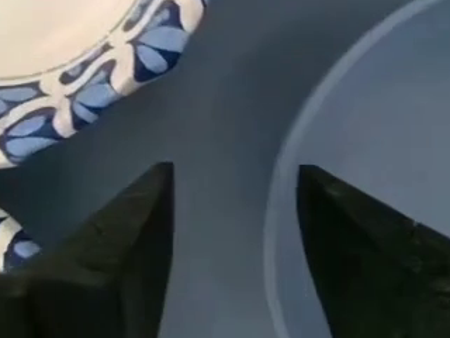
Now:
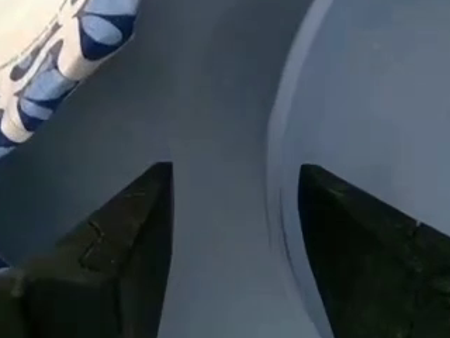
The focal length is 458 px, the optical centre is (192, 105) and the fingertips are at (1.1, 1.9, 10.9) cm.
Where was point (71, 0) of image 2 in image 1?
[122, 27]
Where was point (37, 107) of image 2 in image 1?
[86, 111]
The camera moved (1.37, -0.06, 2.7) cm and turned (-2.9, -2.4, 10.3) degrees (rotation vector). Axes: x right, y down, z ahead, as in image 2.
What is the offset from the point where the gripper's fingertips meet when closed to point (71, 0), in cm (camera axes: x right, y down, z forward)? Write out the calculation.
Match in image 1: (122, 27)
Lens distortion: small
Without the rotation = (122, 27) rotated by (2.9, 2.4, -10.3) degrees = (126, 16)
Disparity in x = 126 - 71 = 55 px
Pixels from centre = 126 - 192 = -66 px
Depth = (focal length · move right - pixels from centre · move ahead) / disparity = (458 · 1.37 - (-66) · 2.7) / 55 = (627.46 - (-178.2)) / 55 = 805.66 / 55 = 14.6 cm
Right of the camera = (x - centre x) · depth / focal length = (71 - 192) · 14.6 / 458 = -3.9 cm
Down from the camera = (y - centre y) · depth / focal length = (0 - 105) · 14.6 / 458 = -3.3 cm
Offset = (right, down, depth) - fingertips = (-3.9, -3.3, 14.6) - (1.1, 1.9, 10.9) = (-5.0, -5.2, 3.7) cm
Would the fingertips close on that exact spot? no
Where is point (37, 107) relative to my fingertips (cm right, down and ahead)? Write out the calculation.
Match in image 1: (86, 111)
Lens distortion: small
Without the rotation = (86, 111) rotated by (2.9, 2.4, -10.3) degrees = (107, 105)
Disparity in x = 107 - 37 = 70 px
Pixels from centre = 107 - 192 = -85 px
Depth = (focal length · move right - pixels from centre · move ahead) / disparity = (458 · 1.37 - (-85) · 2.7) / 70 = (627.46 - (-229.5)) / 70 = 856.96 / 70 = 12.2 cm
Right of the camera = (x - centre x) · depth / focal length = (37 - 192) · 12.2 / 458 = -4.1 cm
Down from the camera = (y - centre y) · depth / focal length = (107 - 105) · 12.2 / 458 = 0.1 cm
Offset = (right, down, depth) - fingertips = (-4.1, 0.1, 12.2) - (1.1, 1.9, 10.9) = (-5.2, -1.8, 1.3) cm
Would the fingertips close on that exact spot? no
